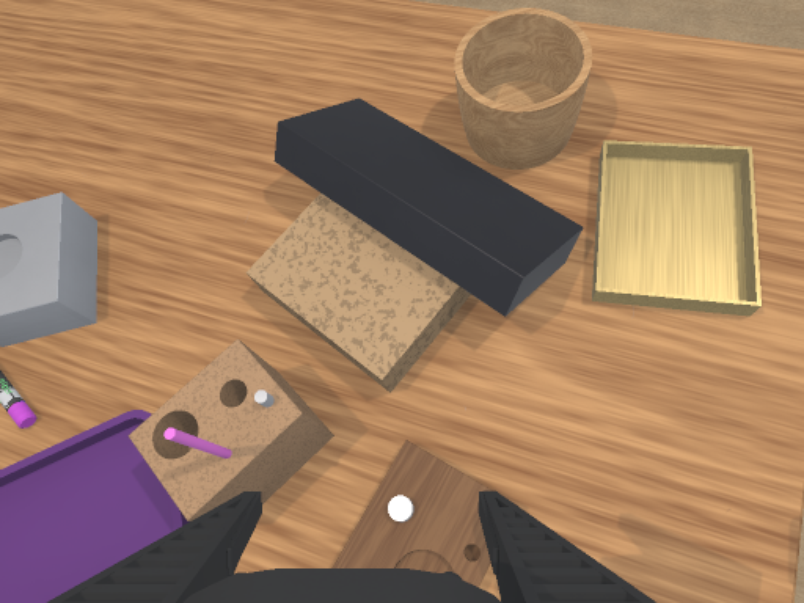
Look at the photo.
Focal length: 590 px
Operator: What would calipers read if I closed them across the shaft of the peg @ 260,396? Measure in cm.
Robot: 0.6 centimeters.
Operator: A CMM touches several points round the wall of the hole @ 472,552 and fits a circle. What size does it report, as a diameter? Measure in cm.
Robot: 0.8 centimeters.
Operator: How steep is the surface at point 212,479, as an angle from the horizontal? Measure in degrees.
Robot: 0 degrees.
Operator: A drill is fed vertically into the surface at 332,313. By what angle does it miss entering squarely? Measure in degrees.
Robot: 0 degrees.
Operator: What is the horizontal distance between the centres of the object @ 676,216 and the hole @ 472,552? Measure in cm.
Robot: 22.4 centimeters.
